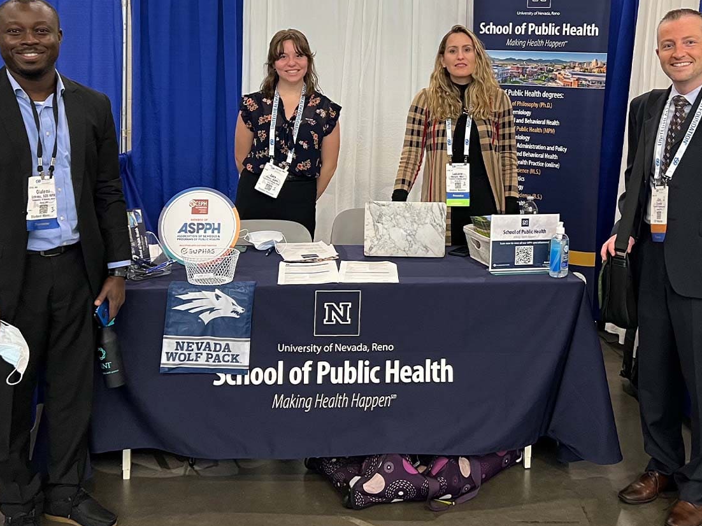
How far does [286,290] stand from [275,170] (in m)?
1.13

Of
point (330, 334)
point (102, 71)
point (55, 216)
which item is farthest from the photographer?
point (102, 71)

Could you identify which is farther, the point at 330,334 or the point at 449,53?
the point at 449,53

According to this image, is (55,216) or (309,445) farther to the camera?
(309,445)

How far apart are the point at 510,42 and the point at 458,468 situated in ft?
9.44

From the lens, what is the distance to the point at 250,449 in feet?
8.65

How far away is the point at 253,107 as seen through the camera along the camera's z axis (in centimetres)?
358

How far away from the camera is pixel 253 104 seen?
3.58m

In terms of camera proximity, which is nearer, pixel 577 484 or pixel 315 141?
pixel 577 484

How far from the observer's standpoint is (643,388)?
2.63m

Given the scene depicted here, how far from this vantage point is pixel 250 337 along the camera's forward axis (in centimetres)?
256

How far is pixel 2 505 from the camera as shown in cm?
230

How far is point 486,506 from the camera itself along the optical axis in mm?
2618

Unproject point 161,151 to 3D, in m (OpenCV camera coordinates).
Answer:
(-1.10, -0.65, 4.44)

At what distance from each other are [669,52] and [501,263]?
862 millimetres

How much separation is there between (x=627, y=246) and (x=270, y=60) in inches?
74.3

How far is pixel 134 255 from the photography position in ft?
8.68

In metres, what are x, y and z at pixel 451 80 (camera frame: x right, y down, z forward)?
(0.45, -0.82, 3.45)

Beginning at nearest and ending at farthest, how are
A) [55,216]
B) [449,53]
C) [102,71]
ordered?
[55,216] < [449,53] < [102,71]

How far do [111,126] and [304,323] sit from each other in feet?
2.89

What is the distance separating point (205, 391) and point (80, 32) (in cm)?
249

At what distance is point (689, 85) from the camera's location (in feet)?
7.91

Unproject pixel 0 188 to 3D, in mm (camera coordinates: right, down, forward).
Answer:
(-957, -203, 2092)
